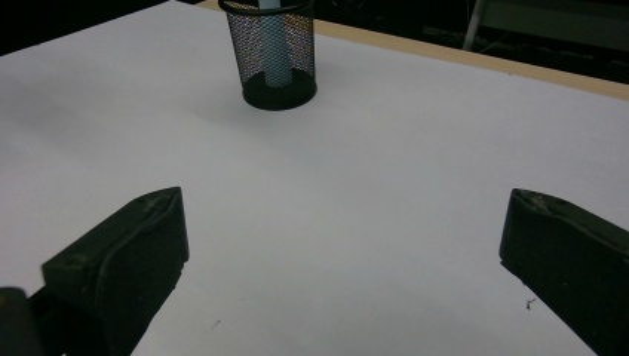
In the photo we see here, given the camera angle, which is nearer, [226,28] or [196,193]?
[196,193]

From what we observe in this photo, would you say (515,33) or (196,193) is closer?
(196,193)

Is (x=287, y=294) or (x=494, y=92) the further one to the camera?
(x=494, y=92)

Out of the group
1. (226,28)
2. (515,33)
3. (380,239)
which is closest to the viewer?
(380,239)

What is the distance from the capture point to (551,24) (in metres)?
1.344

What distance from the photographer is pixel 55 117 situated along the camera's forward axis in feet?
1.117

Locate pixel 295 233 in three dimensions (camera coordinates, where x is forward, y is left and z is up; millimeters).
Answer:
(225, 12, -39)

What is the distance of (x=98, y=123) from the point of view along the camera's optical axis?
1.081ft

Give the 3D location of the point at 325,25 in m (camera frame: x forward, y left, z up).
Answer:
(0.530, -0.020, 0.250)

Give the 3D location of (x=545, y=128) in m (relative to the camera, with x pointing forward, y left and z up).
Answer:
(0.299, -0.216, 0.046)

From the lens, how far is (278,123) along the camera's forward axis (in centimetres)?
31.8

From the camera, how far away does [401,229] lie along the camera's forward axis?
225mm

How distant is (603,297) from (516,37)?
7.200 feet

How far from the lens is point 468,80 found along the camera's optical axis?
36.3 centimetres

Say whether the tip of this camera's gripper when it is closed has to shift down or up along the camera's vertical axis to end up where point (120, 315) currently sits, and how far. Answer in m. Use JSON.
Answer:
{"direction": "down", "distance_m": 0.019}

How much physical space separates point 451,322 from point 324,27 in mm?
480

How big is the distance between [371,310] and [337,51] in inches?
13.63

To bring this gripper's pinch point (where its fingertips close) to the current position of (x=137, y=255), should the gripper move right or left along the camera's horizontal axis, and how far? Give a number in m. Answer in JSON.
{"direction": "left", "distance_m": 0.044}

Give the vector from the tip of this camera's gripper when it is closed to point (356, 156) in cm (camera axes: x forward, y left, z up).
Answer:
(16.7, -2.8, 2.5)

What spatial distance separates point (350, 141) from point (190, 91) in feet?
0.662

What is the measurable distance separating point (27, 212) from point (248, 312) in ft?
0.655

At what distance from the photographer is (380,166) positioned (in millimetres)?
270

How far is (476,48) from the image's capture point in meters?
1.739

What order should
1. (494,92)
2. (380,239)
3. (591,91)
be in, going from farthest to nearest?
(591,91)
(494,92)
(380,239)

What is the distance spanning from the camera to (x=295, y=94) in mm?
329

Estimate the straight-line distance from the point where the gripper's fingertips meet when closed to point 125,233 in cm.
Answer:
6.8

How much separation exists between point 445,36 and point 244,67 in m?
1.926
